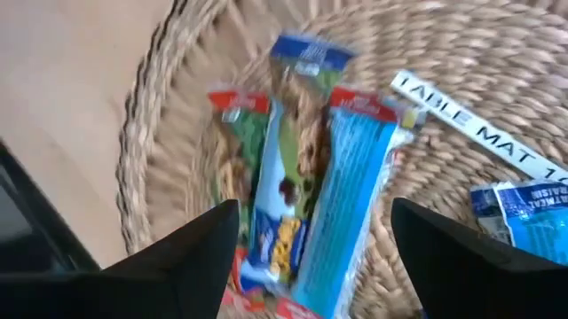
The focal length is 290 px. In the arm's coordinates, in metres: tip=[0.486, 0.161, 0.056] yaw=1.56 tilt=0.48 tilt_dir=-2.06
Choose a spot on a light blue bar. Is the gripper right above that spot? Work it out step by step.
Light blue bar: pixel (351, 195)
Spot straight below the gripper: (338, 192)
Error right in the picture ~ 0.006 m
Error up in the picture ~ 0.000 m
Picture right, in the arm's axes = (cos(yaw), sin(yaw)) = (cos(1.56), sin(1.56)) = (0.011, 1.000)
Picture up, in the arm's axes = (-sin(yaw), cos(yaw)) = (-1.000, 0.011)
Move = error right * picture right + error up * picture up = 0.006 * (0.011, 1.000) + 0.000 * (-1.000, 0.011) = (0.000, 0.006) m
Target = tip + move = (0.486, 0.161) + (0.000, 0.006) = (0.486, 0.167) m
Distance to move = sqrt(0.000**2 + 0.006**2) = 0.006 m
Lined up (within 0.02 m)? 0.006 < 0.02, so yes
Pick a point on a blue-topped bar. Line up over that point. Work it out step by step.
Blue-topped bar: pixel (297, 125)
Spot straight below the gripper: (338, 192)
Error right in the picture ~ -0.019 m
Error up in the picture ~ 0.031 m
Picture right, in the arm's axes = (cos(yaw), sin(yaw)) = (cos(1.56), sin(1.56)) = (0.011, 1.000)
Picture up, in the arm's axes = (-sin(yaw), cos(yaw)) = (-1.000, 0.011)
Move = error right * picture right + error up * picture up = -0.019 * (0.011, 1.000) + 0.031 * (-1.000, 0.011) = (-0.031, -0.019) m
Target = tip + move = (0.486, 0.161) + (-0.031, -0.019) = (0.455, 0.142) m
Distance to move = sqrt((-0.031)**2 + (-0.019)**2) = 0.036 m
Lined up before the move (within 0.02 m)? 0.036 >= 0.02, so no
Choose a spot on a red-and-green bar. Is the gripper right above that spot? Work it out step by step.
Red-and-green bar: pixel (238, 168)
Spot straight below the gripper: (338, 192)
Error right in the picture ~ -0.053 m
Error up in the picture ~ 0.008 m
Picture right, in the arm's axes = (cos(yaw), sin(yaw)) = (cos(1.56), sin(1.56)) = (0.011, 1.000)
Picture up, in the arm's axes = (-sin(yaw), cos(yaw)) = (-1.000, 0.011)
Move = error right * picture right + error up * picture up = -0.053 * (0.011, 1.000) + 0.008 * (-1.000, 0.011) = (-0.009, -0.053) m
Target = tip + move = (0.486, 0.161) + (-0.009, -0.053) = (0.477, 0.108) m
Distance to move = sqrt((-0.009)**2 + (-0.053)**2) = 0.054 m
Lined up (within 0.02 m)? 0.054 >= 0.02, so no
